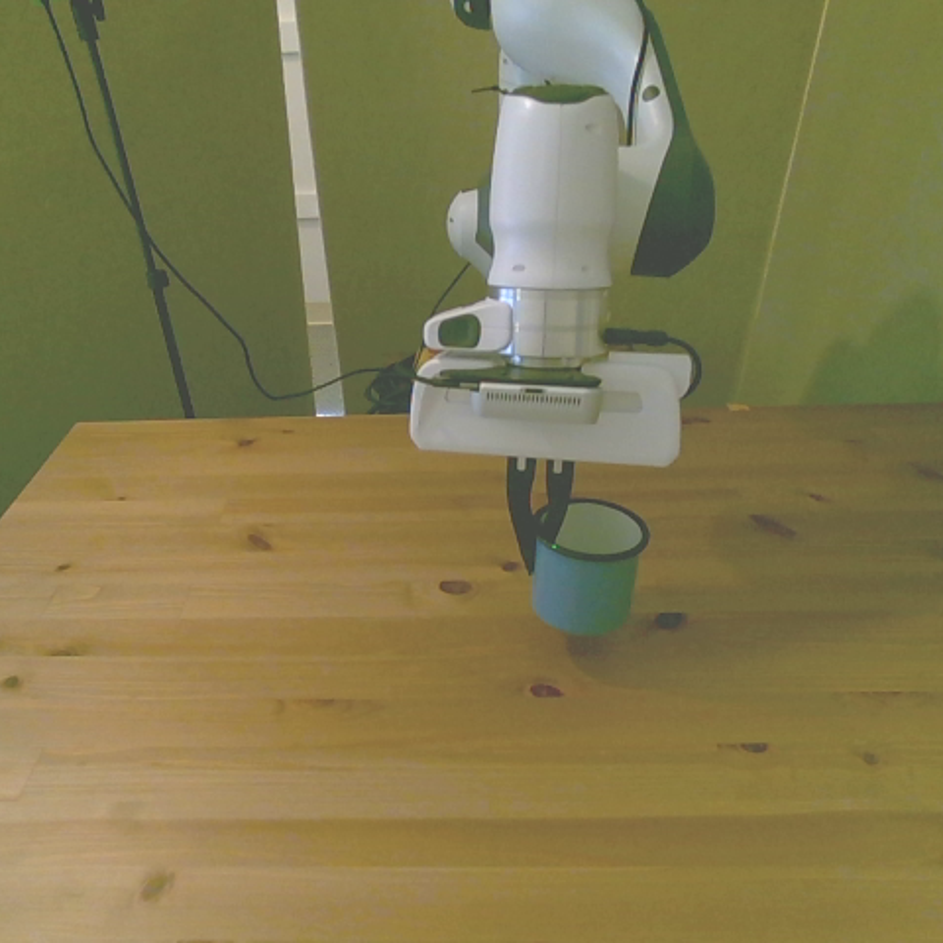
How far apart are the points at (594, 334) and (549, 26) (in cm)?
31.4
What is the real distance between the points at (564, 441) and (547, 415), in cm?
2.3
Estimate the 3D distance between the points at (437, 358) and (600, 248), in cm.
13.5
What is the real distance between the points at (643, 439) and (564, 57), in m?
0.363
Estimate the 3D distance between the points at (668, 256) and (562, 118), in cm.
15.2
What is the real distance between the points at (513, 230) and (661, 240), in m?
0.133
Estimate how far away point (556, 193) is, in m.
0.497
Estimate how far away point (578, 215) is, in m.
0.501
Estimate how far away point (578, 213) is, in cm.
50.1
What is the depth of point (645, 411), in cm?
54.7
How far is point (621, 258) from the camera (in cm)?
59.6
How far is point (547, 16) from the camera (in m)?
0.659
